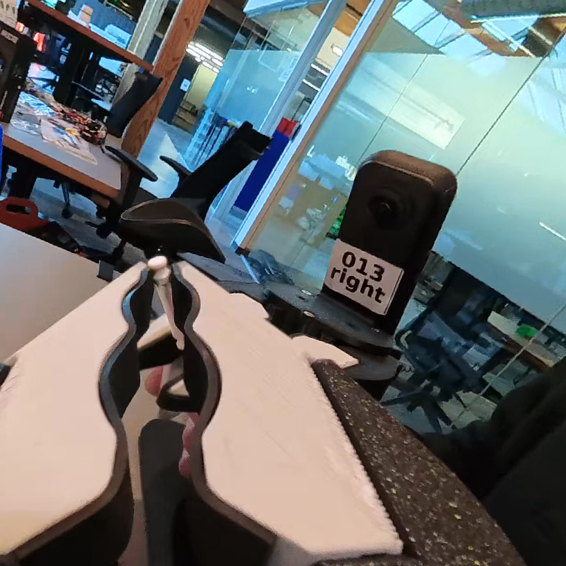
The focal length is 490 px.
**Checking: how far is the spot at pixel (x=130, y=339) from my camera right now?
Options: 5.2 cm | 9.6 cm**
9.6 cm

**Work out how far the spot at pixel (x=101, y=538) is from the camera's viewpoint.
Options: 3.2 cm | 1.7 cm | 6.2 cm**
6.2 cm

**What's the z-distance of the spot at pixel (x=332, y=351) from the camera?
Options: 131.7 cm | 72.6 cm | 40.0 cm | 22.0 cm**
22.0 cm

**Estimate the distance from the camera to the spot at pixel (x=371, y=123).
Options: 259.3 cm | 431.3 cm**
431.3 cm

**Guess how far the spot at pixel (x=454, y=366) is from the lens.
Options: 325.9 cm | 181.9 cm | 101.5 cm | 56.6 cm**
325.9 cm

